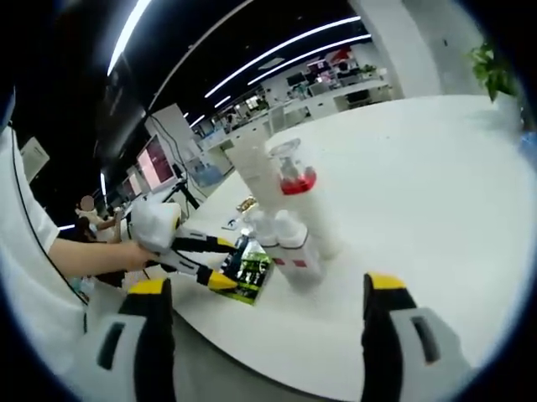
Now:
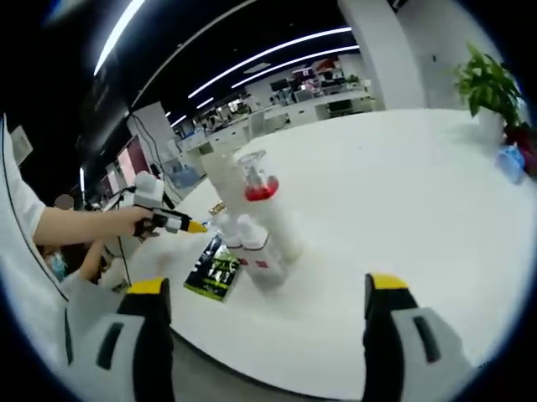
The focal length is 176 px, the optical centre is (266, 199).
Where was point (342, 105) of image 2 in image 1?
[360, 95]
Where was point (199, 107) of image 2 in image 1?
[217, 106]
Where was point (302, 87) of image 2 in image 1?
[318, 80]
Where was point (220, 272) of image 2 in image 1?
[249, 273]
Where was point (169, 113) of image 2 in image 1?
[186, 114]
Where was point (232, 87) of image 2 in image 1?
[248, 84]
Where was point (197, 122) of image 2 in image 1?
[216, 121]
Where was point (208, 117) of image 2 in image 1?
[226, 115]
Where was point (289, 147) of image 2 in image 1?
[314, 140]
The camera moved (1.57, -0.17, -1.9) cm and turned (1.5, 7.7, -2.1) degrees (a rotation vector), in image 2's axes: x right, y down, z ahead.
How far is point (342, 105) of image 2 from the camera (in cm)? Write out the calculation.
Match in image 1: (360, 95)
Lens distortion: too large to triangulate
Depth by eye ~ 271.0 cm
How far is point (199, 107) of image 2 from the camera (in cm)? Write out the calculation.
Match in image 1: (217, 106)
Lens distortion: too large to triangulate
Depth by eye ~ 476.3 cm
